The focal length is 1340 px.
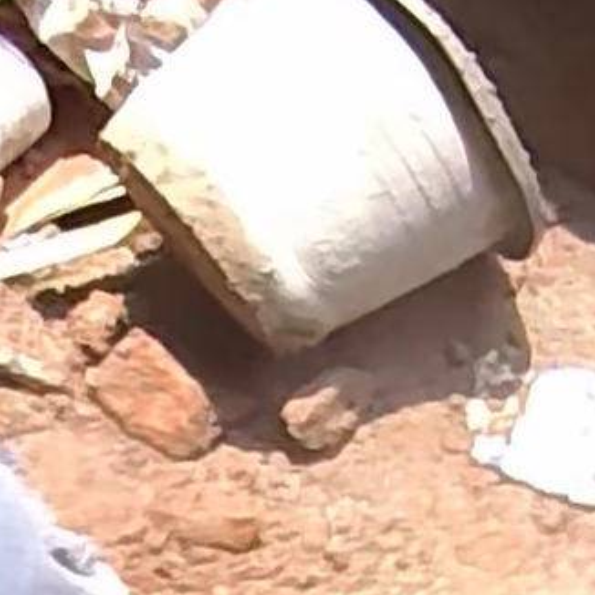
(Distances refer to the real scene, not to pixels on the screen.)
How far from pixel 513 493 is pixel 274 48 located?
27.0 cm

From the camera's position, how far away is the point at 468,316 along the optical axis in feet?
2.50

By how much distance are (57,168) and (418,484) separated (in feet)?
0.99

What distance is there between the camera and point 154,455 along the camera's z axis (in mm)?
733

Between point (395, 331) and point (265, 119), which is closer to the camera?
point (265, 119)

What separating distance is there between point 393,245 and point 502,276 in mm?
111

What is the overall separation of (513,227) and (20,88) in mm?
314

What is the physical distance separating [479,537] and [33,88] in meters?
0.37

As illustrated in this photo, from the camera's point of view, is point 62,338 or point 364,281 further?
point 62,338

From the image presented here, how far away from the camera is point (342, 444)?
0.74 meters

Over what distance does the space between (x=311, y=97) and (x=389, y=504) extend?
219 millimetres

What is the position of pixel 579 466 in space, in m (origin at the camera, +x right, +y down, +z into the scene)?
(0.151, 0.090, 0.730)

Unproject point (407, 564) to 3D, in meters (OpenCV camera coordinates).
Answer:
(0.057, 0.136, 0.702)

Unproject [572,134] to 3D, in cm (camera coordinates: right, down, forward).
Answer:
(16.3, -9.7, 78.8)

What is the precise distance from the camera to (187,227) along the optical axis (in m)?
0.65

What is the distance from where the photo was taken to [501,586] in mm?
702

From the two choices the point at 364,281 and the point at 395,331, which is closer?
the point at 364,281

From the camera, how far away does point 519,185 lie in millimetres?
662

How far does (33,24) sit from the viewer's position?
31.59 inches

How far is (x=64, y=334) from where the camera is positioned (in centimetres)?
77.2

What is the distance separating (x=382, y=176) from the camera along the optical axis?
0.65m
